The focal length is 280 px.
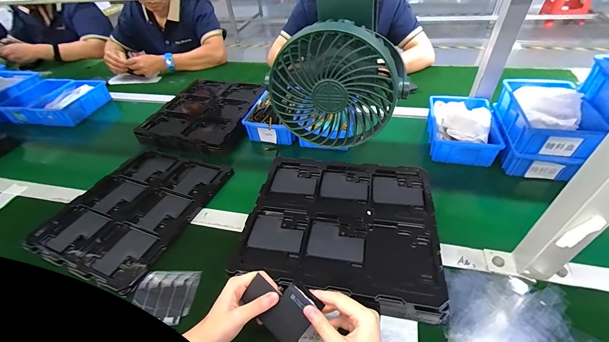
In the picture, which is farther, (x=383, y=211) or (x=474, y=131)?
(x=474, y=131)

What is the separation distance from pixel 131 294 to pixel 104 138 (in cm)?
67.5

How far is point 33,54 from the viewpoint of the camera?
1.081m

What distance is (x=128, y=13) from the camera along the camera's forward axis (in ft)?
3.637

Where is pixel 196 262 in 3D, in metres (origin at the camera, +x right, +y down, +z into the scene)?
(-0.197, 0.167, 0.513)

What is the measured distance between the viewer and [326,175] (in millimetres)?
581

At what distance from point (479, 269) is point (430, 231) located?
9.6 centimetres

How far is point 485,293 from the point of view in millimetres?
428

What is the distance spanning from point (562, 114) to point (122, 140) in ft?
3.965

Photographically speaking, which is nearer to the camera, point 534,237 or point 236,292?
point 236,292

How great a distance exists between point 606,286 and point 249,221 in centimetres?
56.4

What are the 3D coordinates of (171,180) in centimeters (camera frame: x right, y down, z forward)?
(-31.2, 2.2, 65.9)

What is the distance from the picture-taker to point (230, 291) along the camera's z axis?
0.366 meters

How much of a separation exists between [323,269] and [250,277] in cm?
12.2

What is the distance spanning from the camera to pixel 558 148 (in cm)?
53.2

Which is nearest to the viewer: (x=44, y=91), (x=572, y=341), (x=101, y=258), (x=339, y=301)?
(x=339, y=301)

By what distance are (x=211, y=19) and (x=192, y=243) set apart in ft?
3.102

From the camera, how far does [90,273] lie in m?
0.497

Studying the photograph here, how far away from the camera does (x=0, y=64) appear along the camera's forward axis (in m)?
1.124

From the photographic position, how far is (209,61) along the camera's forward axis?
1128 mm

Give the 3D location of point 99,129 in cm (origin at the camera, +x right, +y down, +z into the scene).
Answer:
(-67.0, -13.5, 91.8)

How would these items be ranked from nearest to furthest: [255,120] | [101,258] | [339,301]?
[339,301] → [101,258] → [255,120]

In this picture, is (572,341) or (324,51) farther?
(572,341)
